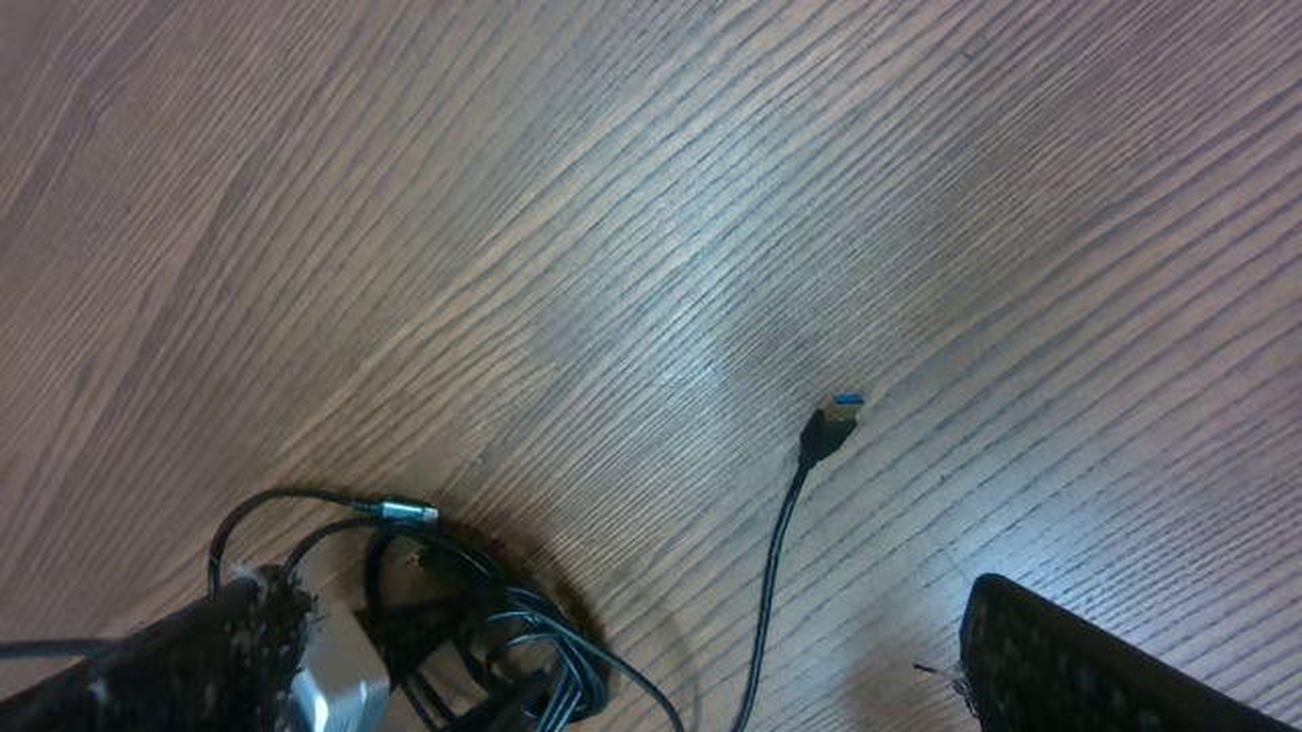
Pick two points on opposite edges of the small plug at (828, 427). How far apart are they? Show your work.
Physical size: about 3.9 cm
Edge pixels: (800, 463), (855, 395)
Size in the image = sqrt((855 - 800)^2 + (463 - 395)^2) = 87 px
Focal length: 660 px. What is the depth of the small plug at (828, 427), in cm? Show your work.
Distance from the camera = focal length * physical size / size in the image = 660 * 3.9 / 87 = 29.6 cm
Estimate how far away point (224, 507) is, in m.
0.379
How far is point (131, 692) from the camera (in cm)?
6.2
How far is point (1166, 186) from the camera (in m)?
0.248
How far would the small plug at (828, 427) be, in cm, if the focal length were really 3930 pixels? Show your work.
Distance from the camera = focal length * physical size / size in the image = 3930 * 3.9 / 87 = 176.2 cm
